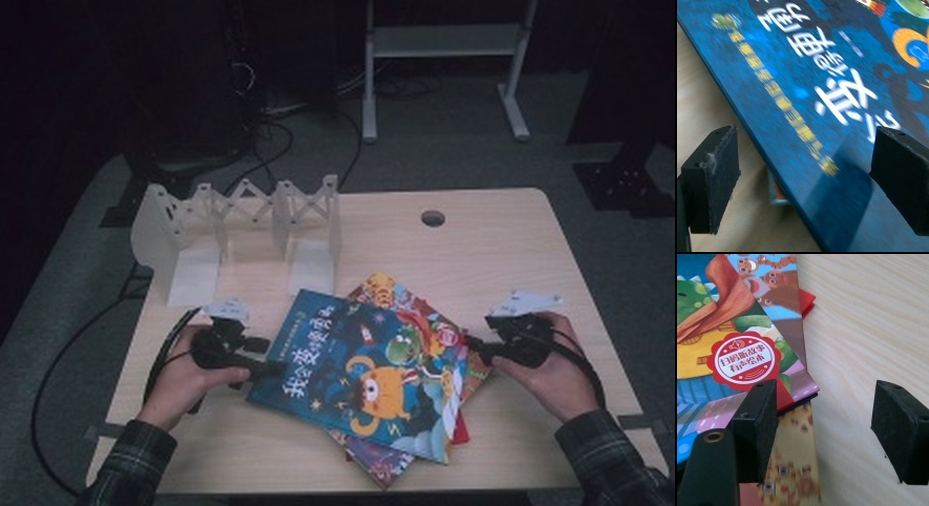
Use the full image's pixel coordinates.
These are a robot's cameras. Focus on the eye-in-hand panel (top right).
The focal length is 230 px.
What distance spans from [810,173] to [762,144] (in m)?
0.02

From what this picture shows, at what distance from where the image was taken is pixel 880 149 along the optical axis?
94mm

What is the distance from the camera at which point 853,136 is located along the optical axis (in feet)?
0.36

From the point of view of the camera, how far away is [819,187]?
0.296ft

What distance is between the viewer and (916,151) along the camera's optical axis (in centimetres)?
7.7

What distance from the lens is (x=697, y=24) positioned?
4.78 inches

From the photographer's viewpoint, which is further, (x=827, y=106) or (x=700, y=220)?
(x=827, y=106)

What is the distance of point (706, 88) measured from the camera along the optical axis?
146mm

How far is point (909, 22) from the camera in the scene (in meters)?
0.21

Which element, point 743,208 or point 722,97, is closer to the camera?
point 743,208

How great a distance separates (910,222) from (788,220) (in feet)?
0.23

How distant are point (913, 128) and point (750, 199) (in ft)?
0.33

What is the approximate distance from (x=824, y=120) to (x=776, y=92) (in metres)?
0.03

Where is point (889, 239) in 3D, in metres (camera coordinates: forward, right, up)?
(0.088, 0.033, -0.043)

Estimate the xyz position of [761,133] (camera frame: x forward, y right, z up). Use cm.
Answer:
(9.4, -1.7, -0.3)

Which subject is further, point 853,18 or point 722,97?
point 853,18

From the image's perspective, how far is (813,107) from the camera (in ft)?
0.37

